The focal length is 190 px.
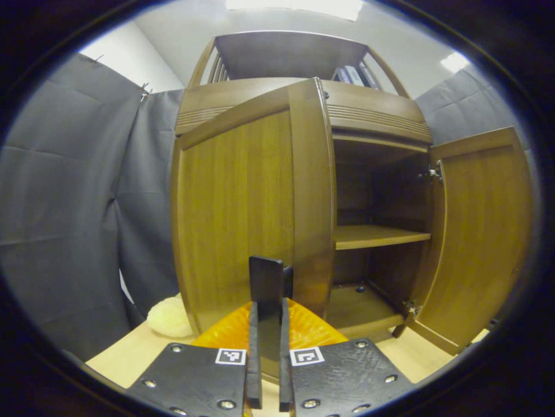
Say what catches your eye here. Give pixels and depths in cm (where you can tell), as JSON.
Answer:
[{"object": "wooden shoe cabinet", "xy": [376, 110], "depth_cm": 30.9}, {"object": "inner shelf", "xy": [378, 235]}]

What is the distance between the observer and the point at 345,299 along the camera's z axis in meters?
0.542

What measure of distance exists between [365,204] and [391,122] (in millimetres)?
412

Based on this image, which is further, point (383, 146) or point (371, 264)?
point (371, 264)

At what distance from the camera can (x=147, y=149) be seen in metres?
0.801

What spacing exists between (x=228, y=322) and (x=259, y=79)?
1.486 ft

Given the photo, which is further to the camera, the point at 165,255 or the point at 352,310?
the point at 165,255

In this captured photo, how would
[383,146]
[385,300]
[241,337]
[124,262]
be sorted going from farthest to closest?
[124,262]
[385,300]
[383,146]
[241,337]

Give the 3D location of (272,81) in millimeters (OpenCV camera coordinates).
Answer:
(-5, -307, 309)

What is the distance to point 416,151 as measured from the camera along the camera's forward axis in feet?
1.081

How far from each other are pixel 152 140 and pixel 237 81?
2.702ft

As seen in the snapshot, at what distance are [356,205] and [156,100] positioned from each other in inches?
55.57

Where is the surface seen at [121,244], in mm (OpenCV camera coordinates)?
(-791, 204, 680)

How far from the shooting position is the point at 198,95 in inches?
11.77

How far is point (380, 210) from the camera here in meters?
0.589

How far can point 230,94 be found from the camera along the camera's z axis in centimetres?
30.4

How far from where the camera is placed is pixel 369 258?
0.668 metres

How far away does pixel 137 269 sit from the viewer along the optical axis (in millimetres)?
705
